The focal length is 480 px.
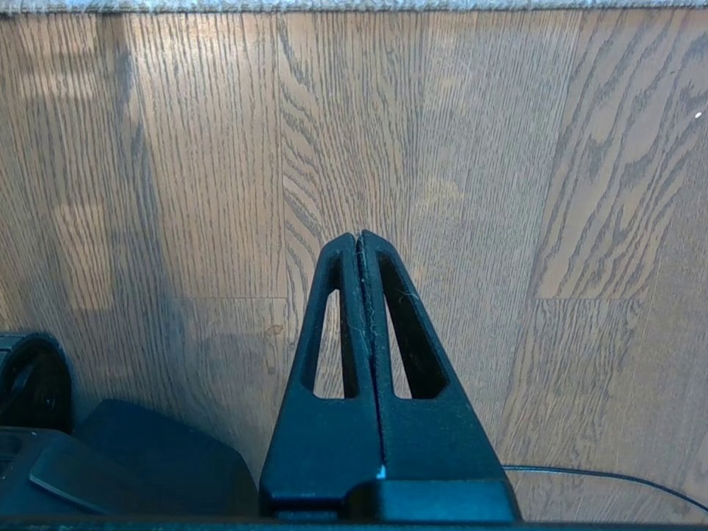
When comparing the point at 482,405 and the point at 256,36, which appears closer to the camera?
the point at 256,36

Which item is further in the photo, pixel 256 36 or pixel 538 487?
pixel 538 487

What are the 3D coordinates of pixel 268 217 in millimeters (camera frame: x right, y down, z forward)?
(-85, -47, 458)

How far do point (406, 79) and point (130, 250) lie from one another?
0.313 m

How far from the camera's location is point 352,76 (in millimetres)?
410

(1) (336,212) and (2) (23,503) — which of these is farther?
(1) (336,212)

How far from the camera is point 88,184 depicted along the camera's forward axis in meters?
0.438

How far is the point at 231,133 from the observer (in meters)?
0.425

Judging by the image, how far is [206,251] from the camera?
470mm

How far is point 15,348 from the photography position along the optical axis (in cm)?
42.8

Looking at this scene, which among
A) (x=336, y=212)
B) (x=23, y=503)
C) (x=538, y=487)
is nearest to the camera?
(x=23, y=503)

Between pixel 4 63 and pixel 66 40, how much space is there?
0.060 meters

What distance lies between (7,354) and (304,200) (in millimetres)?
313

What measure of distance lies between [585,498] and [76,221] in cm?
67.9

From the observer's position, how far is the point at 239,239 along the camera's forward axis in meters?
0.466

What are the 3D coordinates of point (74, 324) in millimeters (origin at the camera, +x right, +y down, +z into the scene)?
(-308, 65, 499)

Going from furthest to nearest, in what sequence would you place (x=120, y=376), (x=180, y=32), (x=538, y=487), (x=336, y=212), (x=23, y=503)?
(x=538, y=487), (x=120, y=376), (x=336, y=212), (x=180, y=32), (x=23, y=503)

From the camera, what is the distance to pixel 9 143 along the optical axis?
0.418 metres

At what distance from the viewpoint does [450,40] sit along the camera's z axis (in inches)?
15.78

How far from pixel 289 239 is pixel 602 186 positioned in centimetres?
29.7

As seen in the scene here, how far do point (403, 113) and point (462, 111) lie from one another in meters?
0.051

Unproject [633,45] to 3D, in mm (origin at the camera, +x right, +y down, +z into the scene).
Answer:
(230, -182, 410)

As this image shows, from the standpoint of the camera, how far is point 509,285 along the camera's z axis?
19.45 inches
